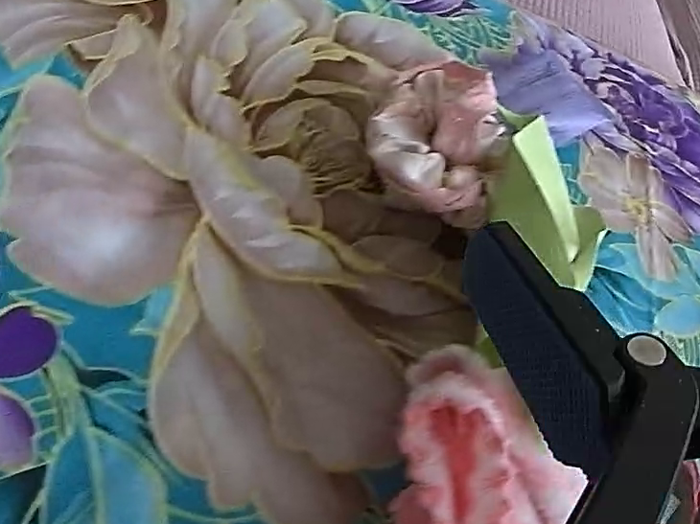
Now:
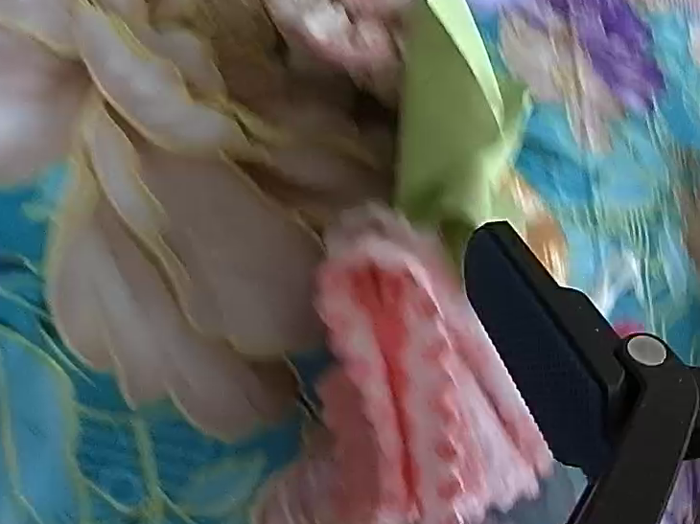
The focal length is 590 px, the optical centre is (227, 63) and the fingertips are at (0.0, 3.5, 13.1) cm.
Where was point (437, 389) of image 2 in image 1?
[496, 512]
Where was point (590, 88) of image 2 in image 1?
[660, 215]
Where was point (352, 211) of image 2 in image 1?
[435, 352]
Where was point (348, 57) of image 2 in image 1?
[439, 196]
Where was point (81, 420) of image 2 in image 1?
[171, 518]
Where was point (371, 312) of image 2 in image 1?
[445, 444]
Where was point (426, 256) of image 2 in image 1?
[497, 391]
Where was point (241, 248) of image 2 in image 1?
[329, 371]
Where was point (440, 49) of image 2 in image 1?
[522, 186]
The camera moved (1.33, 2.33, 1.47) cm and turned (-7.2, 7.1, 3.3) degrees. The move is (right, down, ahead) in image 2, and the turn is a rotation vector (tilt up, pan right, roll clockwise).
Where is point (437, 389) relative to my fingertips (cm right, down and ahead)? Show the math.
Match in image 1: (496, 512)
Lens distortion: too large to triangulate
Depth: about 12.1 cm
Right of the camera: about 5.1 cm
Down from the camera: about 7.9 cm
From the fingertips = (right, down, depth) - fingertips = (5.1, 7.9, 12.1) - (0.0, 3.5, 13.1) = (5.1, 4.4, -1.0) cm
Between the fingers? no
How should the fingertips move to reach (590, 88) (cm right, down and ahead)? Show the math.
Match in image 1: (660, 215)
Lens distortion: too large to triangulate
Depth: about 28.3 cm
Right of the camera: about 20.1 cm
Down from the camera: about 1.4 cm
From the fingertips = (right, down, depth) - fingertips = (20.1, 1.4, 28.3) - (0.0, 3.5, 13.1) = (20.1, -2.1, 15.2) cm
Between the fingers? no
